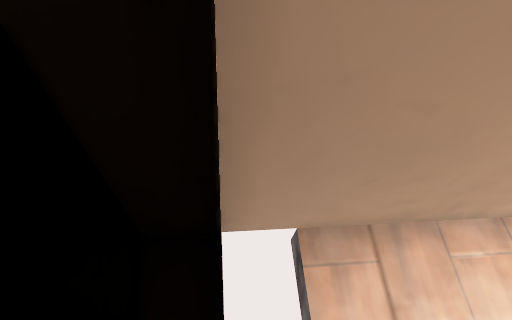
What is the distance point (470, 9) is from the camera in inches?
6.58

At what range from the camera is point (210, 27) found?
16.4 cm

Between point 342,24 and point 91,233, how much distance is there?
0.752ft

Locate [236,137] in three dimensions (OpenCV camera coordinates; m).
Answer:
(-0.015, -0.017, 0.246)

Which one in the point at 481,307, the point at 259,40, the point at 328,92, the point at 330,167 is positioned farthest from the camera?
the point at 481,307

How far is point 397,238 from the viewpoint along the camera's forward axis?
0.44 metres

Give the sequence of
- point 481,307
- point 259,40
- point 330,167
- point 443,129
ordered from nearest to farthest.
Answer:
point 259,40 → point 443,129 → point 330,167 → point 481,307

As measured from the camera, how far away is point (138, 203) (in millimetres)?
330

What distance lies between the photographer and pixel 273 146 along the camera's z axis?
10.28 inches

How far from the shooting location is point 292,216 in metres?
0.40

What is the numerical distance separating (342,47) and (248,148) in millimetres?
110

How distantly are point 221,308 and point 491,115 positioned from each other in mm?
327

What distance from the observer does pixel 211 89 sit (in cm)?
20.1

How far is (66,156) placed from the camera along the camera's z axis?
21.4 cm

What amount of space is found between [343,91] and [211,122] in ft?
0.30

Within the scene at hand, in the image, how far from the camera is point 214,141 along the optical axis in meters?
0.25

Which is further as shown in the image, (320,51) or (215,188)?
(215,188)

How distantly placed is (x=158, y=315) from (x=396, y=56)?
13.87 inches

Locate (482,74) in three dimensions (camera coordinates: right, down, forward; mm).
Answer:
(146, -55, 209)

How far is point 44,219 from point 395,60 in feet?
0.73

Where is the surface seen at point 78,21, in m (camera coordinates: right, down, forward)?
(-0.084, -0.066, 0.155)

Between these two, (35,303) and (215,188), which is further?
(215,188)

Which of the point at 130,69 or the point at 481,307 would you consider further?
the point at 481,307
